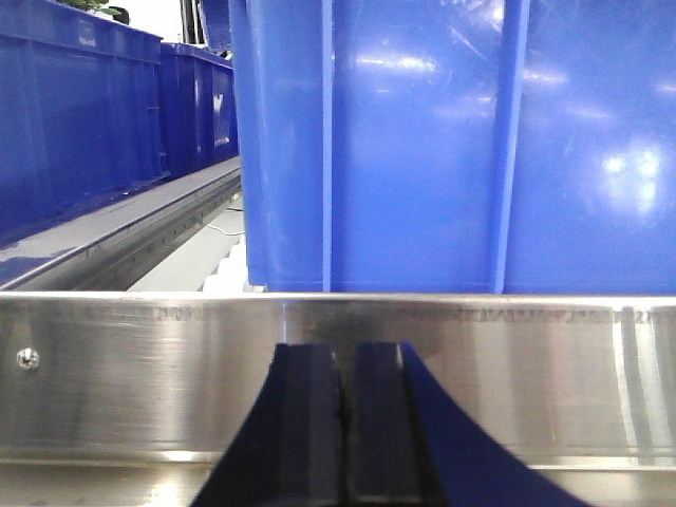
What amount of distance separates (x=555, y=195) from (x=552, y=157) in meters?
0.02

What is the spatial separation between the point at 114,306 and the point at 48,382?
42mm

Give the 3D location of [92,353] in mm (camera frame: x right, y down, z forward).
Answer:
(-100, 47, 215)

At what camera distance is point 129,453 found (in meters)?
0.22

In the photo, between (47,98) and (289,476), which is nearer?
(289,476)

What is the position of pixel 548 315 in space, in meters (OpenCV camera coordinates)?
(0.087, 0.032, 0.219)

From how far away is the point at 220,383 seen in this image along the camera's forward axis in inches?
8.67

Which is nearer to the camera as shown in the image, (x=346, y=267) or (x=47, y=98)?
(x=346, y=267)

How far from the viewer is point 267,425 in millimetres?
85

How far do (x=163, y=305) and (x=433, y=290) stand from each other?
0.11m

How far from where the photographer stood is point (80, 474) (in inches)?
8.69

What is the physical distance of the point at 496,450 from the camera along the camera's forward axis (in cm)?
7.5

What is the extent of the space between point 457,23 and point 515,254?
0.10m

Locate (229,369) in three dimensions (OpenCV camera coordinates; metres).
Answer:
(-0.046, 0.055, 0.221)

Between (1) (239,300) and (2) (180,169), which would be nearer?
(1) (239,300)

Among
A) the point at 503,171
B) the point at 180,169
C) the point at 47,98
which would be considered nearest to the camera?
the point at 503,171

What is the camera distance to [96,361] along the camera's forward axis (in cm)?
21.6

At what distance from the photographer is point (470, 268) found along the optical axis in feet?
0.73

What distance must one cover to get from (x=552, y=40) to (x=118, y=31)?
16.18 inches

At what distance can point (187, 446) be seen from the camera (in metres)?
0.22

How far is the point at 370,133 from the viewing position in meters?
0.21

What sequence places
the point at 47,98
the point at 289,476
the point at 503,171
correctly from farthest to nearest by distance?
the point at 47,98 → the point at 503,171 → the point at 289,476

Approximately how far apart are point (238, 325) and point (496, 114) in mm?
135
